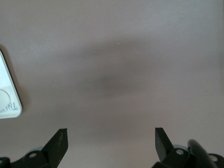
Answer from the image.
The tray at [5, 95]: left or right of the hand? left
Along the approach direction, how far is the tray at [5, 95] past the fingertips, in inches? 10.8
